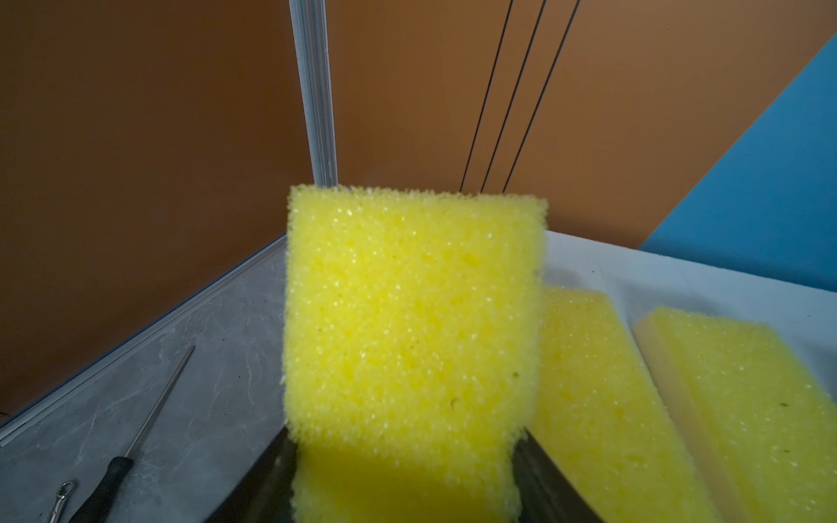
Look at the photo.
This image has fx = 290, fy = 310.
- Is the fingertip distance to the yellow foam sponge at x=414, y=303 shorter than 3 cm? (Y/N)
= N
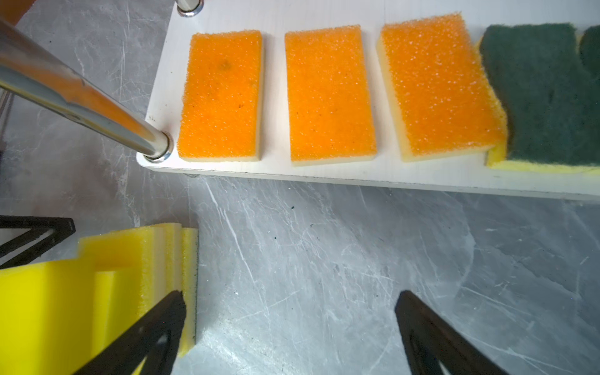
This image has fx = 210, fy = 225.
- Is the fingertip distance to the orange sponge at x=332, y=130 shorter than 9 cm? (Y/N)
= N
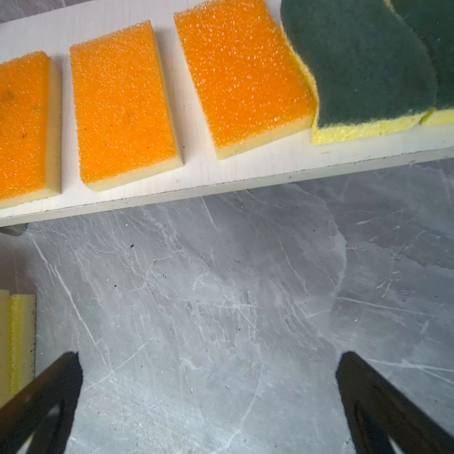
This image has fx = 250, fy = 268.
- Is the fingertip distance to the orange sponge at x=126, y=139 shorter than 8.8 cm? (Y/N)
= N
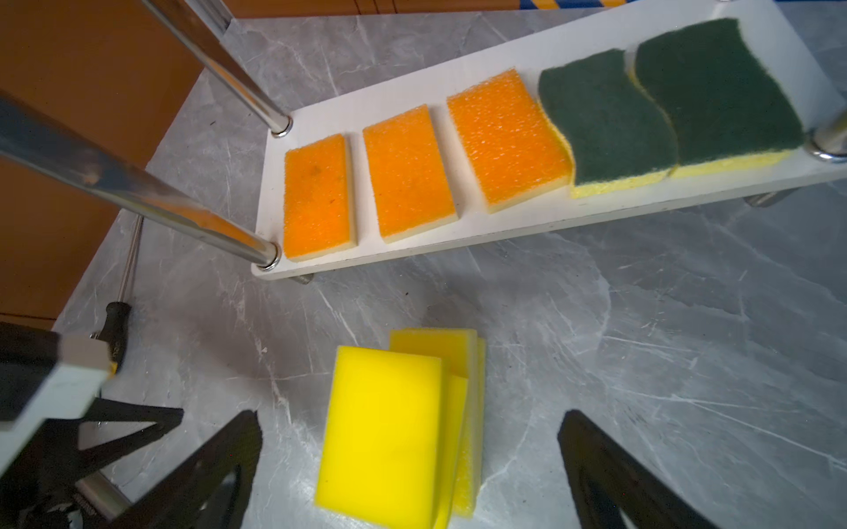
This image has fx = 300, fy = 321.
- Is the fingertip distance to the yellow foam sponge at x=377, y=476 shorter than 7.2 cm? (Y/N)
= N
